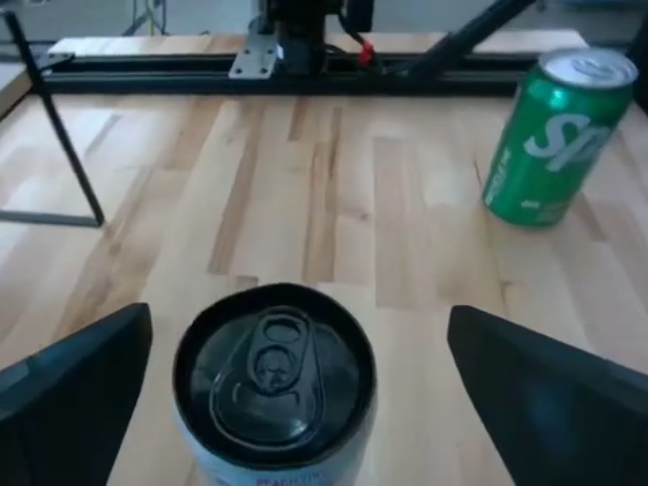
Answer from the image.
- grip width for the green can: 6 centimetres.
